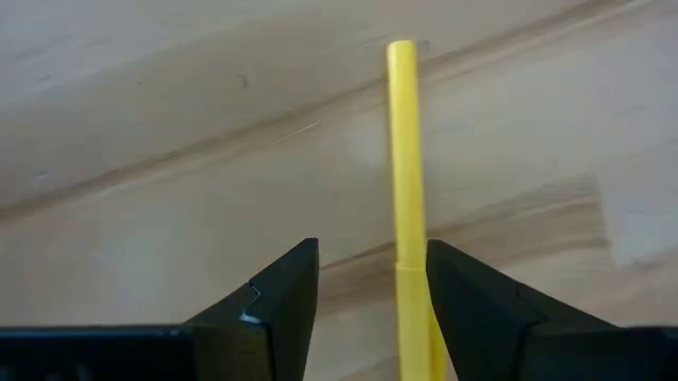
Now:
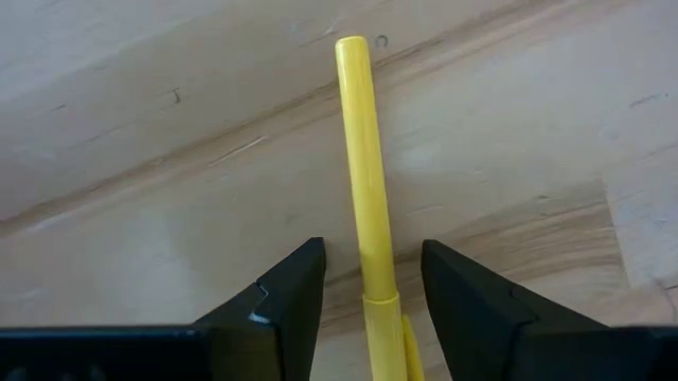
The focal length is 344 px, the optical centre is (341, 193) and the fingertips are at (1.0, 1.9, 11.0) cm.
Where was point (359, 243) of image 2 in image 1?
[396, 218]
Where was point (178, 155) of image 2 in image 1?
[240, 133]
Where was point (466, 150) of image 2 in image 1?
[488, 144]
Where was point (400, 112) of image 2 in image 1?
[437, 107]
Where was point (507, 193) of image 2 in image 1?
[520, 181]
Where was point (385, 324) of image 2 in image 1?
[414, 290]
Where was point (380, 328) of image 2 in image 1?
[410, 294]
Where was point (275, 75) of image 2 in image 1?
[333, 68]
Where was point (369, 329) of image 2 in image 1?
[399, 295]
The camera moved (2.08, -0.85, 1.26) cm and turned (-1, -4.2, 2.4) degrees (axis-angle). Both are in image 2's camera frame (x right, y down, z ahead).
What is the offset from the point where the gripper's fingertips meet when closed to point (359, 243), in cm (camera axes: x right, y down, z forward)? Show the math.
Same point in image 1: (396, 218)
Lens distortion: small
Corrected for the turn = (396, 218) rotated by (1, 4.2, -2.4) degrees = (423, 209)
Parallax in x = 423 - 359 = 64 px
Pixels from centre = 423 - 341 = 82 px
Depth = (focal length * move right - pixels from centre * move ahead) / parallax = (344 * 2.08 - 82 * 1.26) / 64 = (715.52 - 103.32) / 64 = 612.2 / 64 = 9.6 cm
Right of the camera = (x - centre x) * depth / focal length = (359 - 341) * 9.6 / 344 = 0.5 cm
Down from the camera = (y - centre y) * depth / focal length = (243 - 193) * 9.6 / 344 = 1.4 cm
Offset = (right, down, depth) - fingertips = (0.5, 1.4, 9.6) - (1.0, 1.9, 11.0) = (-0.5, -0.5, -1.4) cm
Between the fingers? yes
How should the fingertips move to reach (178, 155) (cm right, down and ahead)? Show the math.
Same point in image 1: (240, 133)
Lens distortion: small
Corrected for the turn = (240, 133) rotated by (1, 4.2, -2.4) degrees = (264, 132)
Parallax in x = 264 - 178 = 86 px
Pixels from centre = 264 - 341 = -77 px
Depth = (focal length * move right - pixels from centre * move ahead) / parallax = (344 * 2.08 - (-77) * 1.26) / 86 = (715.52 - (-97.02)) / 86 = 812.54 / 86 = 9.4 cm
Right of the camera = (x - centre x) * depth / focal length = (178 - 341) * 9.4 / 344 = -4.5 cm
Down from the camera = (y - centre y) * depth / focal length = (155 - 193) * 9.4 / 344 = -1.0 cm
Offset = (right, down, depth) - fingertips = (-4.5, -1.0, 9.4) - (1.0, 1.9, 11.0) = (-5.5, -2.9, -1.6) cm
Between the fingers? no
